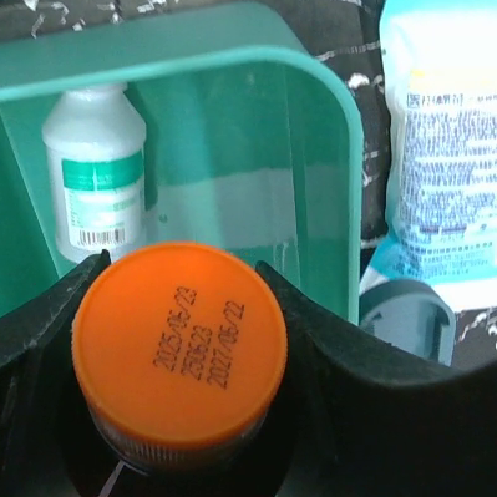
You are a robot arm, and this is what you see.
Q: What's the actual width across the orange cap at pixel x=179, y=335? Give it in centimeters.
A: Approximately 3.1cm
